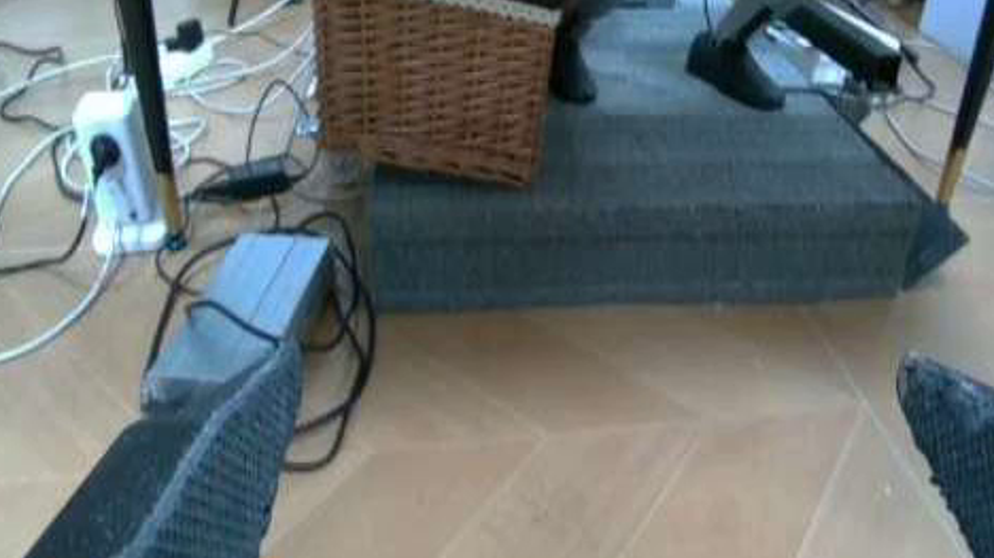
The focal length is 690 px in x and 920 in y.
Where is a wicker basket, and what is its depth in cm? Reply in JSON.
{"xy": [434, 71], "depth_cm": 87.2}
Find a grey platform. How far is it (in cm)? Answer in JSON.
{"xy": [674, 194], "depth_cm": 96.1}
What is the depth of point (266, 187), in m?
1.160
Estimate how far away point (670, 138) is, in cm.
107.5
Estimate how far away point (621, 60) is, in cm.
130.0
